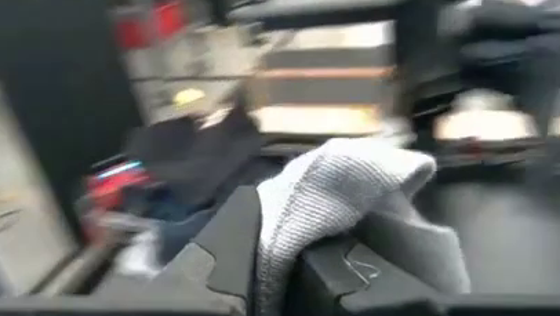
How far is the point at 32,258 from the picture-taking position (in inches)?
75.62

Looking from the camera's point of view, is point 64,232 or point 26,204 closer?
point 64,232

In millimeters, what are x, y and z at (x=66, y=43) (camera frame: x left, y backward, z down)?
(821, -1605, -440)

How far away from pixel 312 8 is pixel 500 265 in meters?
0.69

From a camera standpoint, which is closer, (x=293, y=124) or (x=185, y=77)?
(x=293, y=124)

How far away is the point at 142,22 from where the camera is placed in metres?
2.92

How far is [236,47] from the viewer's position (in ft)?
11.86

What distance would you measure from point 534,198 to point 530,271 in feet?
0.40

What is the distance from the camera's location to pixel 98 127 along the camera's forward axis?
5.866 ft

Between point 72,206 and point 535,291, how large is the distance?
1730 mm

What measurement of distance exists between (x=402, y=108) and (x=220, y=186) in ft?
0.88

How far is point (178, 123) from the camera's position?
677mm

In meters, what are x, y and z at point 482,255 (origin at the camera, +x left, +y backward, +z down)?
(-0.213, -0.516, 0.103)

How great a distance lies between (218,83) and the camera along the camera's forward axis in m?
3.18

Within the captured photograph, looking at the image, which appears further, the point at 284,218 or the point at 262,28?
the point at 262,28

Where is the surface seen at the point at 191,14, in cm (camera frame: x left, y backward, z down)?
(69.8, -338.0, -112.5)

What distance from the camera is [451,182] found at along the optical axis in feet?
2.05

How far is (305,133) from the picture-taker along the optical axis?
2.492 feet

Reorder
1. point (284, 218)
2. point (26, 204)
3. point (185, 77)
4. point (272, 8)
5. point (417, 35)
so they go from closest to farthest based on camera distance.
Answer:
point (284, 218)
point (417, 35)
point (272, 8)
point (26, 204)
point (185, 77)

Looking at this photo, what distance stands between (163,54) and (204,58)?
1.631 feet

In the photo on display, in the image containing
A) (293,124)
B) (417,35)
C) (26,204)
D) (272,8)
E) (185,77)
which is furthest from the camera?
(185,77)

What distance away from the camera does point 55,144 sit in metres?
1.67

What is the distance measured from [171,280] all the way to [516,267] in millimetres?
512
